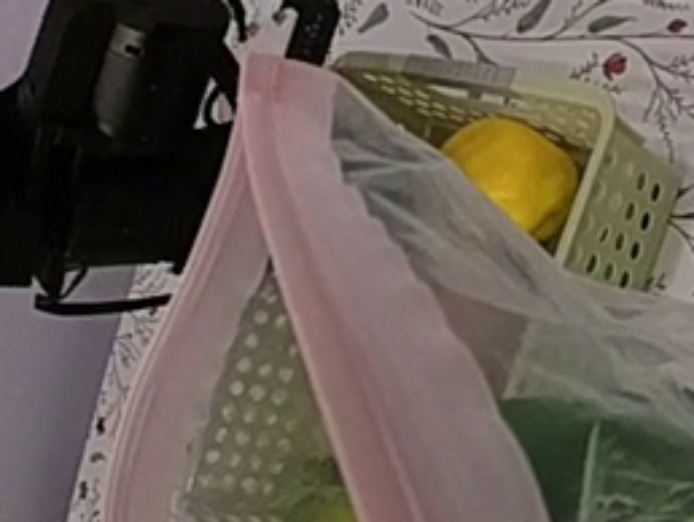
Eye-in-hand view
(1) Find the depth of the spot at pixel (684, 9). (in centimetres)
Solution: It's about 45.5 cm away.
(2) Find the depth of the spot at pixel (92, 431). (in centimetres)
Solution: It's about 82.2 cm away.
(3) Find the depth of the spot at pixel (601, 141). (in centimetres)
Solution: It's about 38.1 cm away.
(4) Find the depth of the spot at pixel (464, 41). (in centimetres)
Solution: It's about 57.2 cm away.
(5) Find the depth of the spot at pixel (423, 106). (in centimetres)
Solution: It's about 50.3 cm away.
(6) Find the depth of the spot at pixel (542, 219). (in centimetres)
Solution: It's about 44.2 cm away.
